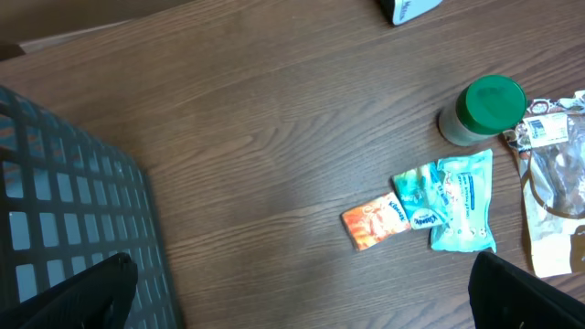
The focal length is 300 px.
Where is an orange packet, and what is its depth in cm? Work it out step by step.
Location: (377, 219)
Edges: (349, 233), (402, 209)
Apparent span = √((402 - 349)² + (233 - 209)²) = 58 px
True span ≈ 7.2 cm
Distance from the camera = focal length × true span / apparent span = 300 × 7.2 / 58 = 37.2 cm
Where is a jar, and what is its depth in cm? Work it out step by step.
Location: (486, 110)
Edges: (468, 86), (495, 135)
Apparent span = √((495 - 468)² + (135 - 86)²) = 56 px
True span ≈ 6.3 cm
Distance from the camera = focal length × true span / apparent span = 300 × 6.3 / 56 = 33.8 cm
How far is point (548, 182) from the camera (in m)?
0.37
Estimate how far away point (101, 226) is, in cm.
27.7
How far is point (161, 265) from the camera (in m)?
0.10
